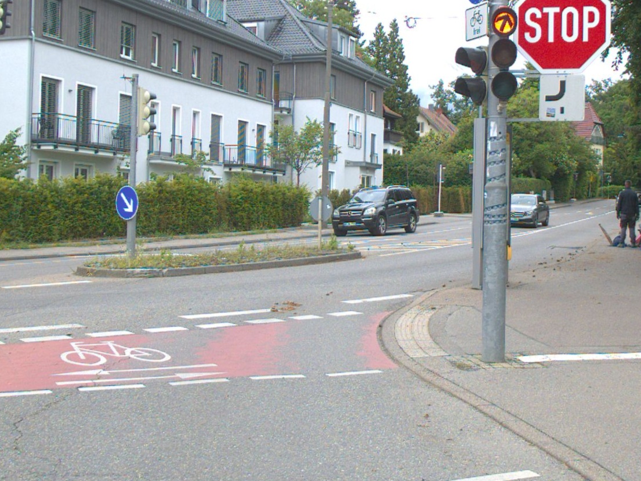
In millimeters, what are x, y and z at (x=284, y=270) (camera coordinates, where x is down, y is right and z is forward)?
(562, -716, 18818)

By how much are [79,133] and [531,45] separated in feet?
104

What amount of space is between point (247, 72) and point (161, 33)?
868 cm

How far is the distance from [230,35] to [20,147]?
51.5ft

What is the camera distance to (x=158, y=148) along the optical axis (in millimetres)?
43246

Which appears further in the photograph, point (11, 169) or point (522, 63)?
point (11, 169)

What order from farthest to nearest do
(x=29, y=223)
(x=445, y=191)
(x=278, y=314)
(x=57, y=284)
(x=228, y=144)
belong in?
(x=445, y=191) → (x=228, y=144) → (x=29, y=223) → (x=57, y=284) → (x=278, y=314)

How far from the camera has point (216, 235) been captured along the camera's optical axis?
1346 inches

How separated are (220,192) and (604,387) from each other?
110 ft

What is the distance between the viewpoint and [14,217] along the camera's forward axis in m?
28.2

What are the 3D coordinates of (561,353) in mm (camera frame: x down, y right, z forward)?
(1059, 2365, 9228)

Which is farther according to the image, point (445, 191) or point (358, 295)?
point (445, 191)

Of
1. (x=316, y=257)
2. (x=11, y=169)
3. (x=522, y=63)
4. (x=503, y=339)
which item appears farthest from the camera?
(x=11, y=169)

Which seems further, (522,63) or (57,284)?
(57,284)

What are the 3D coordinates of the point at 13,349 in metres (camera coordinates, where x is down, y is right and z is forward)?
(1.01, -2.99, 9.26)

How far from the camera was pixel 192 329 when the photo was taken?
10700 millimetres

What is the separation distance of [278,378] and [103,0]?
1331 inches

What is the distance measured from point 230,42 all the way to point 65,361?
41392mm

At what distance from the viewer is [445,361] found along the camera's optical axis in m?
8.99

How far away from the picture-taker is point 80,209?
29822 mm

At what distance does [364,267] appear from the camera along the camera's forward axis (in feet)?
64.1

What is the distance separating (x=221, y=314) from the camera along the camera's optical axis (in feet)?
39.3

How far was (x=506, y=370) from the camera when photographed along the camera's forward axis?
852 centimetres
